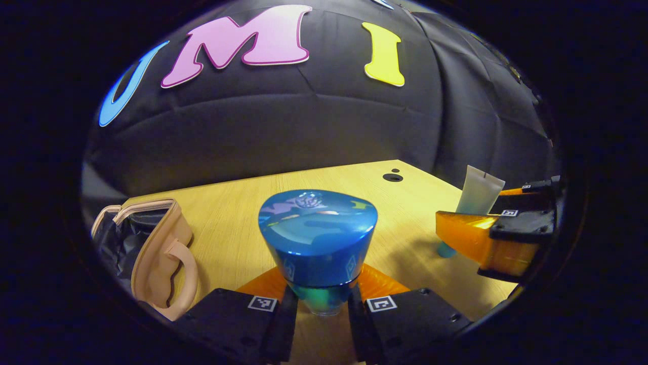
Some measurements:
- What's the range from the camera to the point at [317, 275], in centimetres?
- 6.1 cm
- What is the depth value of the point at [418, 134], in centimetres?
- 50.6 cm
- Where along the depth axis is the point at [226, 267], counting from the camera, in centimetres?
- 16.4 cm
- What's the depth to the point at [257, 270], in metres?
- 0.167 m
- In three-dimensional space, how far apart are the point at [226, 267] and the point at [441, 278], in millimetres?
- 281 mm
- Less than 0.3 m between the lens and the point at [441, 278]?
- yes
